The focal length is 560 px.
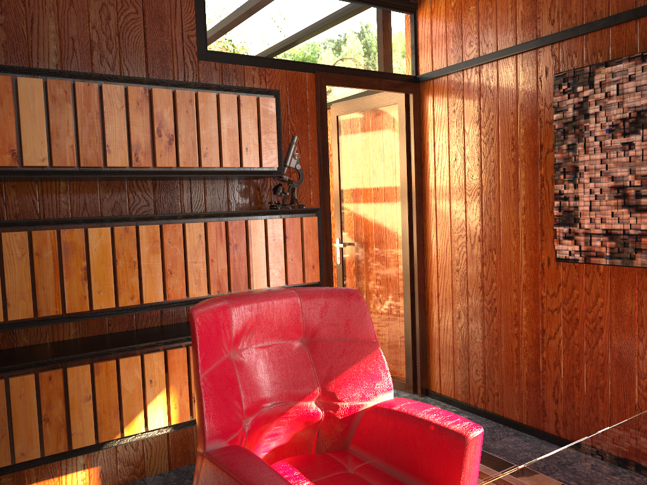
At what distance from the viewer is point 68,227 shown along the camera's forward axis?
2088mm

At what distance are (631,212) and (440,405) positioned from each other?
1.60 m

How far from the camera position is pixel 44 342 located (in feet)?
7.61

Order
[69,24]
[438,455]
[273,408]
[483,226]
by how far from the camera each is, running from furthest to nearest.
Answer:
[483,226] → [69,24] → [273,408] → [438,455]

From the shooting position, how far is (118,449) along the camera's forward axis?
8.20 ft

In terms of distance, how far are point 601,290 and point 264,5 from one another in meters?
2.12

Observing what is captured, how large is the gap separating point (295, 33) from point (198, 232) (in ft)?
4.19

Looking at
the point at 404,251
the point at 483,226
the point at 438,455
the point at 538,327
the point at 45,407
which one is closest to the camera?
the point at 438,455

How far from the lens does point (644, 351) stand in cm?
237

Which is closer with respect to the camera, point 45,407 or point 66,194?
point 45,407

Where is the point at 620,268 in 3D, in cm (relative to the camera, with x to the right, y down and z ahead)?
(129, 11, 244)

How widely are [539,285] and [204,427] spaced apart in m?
1.99

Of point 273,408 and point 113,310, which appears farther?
point 113,310

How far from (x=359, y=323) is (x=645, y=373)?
145 cm

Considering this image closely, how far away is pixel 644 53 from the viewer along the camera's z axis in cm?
224

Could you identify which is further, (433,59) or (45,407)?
(433,59)

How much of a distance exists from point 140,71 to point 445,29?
1719 mm

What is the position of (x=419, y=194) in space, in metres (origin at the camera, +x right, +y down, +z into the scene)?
(0.58, -0.29, 3.42)

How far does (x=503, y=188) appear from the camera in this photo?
2.92 m

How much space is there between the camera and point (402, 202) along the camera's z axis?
3489 mm

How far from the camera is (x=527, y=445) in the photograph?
108 inches

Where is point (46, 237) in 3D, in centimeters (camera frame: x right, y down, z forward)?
(-100, -2, 202)

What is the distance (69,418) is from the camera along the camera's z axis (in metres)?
2.11
